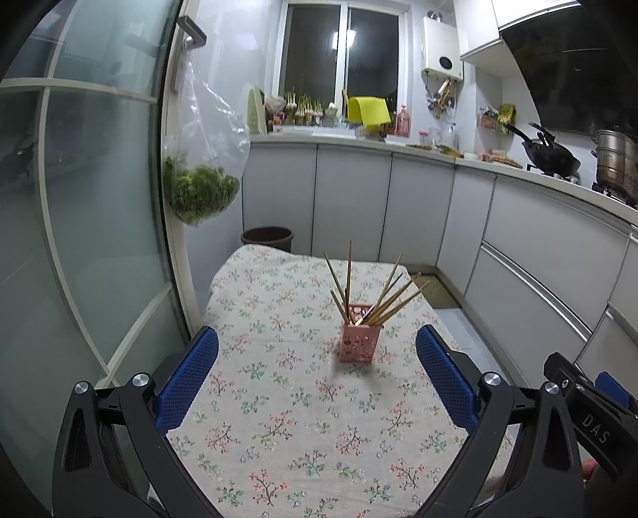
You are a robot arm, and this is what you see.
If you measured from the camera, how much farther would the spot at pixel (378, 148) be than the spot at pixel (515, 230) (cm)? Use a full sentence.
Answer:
From the camera, the spot at pixel (378, 148) is more distant than the spot at pixel (515, 230) by 41.2cm.
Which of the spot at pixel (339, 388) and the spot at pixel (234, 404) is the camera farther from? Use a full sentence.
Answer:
Depth comparison of the spot at pixel (339, 388) and the spot at pixel (234, 404): the farther is the spot at pixel (339, 388).
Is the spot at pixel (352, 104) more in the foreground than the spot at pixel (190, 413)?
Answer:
No
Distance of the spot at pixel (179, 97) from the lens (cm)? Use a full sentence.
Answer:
Looking through the camera, the spot at pixel (179, 97) is about 31.7cm away.
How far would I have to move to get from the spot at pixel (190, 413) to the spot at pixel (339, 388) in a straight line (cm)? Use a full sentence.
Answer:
From the spot at pixel (190, 413) to the spot at pixel (339, 388) it is 27.1cm.
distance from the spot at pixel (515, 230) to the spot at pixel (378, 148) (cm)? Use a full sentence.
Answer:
The distance separating the spot at pixel (515, 230) and the spot at pixel (378, 148) is roughly 78.2cm.
